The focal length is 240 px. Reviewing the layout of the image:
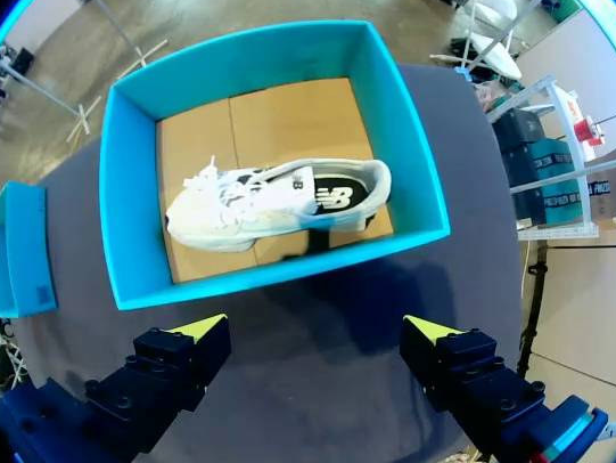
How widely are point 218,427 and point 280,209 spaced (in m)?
0.43

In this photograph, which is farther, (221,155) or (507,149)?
(507,149)

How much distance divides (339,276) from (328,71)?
33.5 centimetres

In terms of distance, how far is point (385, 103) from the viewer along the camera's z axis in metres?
0.27

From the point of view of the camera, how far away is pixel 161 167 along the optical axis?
336mm

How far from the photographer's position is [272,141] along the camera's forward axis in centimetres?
34.9

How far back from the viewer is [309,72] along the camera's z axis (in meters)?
0.33

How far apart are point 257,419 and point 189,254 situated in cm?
31.6

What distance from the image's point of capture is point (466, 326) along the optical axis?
1.180ft

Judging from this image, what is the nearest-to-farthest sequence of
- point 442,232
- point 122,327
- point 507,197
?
point 442,232
point 122,327
point 507,197

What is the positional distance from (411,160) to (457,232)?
0.655ft

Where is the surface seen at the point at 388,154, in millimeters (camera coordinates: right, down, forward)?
(111, -107, 308)

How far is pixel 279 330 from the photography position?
34.2 centimetres

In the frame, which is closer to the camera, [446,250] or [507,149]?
[446,250]

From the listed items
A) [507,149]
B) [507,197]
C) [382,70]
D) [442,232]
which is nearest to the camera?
[442,232]

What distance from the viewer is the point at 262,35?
22.7cm

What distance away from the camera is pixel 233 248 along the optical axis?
1.002 feet

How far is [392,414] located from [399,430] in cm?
6.3

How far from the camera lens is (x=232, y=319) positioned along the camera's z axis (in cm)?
33.9

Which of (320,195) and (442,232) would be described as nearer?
(442,232)

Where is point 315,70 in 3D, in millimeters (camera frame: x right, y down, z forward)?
(11, -263, 328)

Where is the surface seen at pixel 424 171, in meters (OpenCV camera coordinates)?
(0.126, -0.065, 0.233)

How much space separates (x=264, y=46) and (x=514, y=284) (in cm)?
63.9
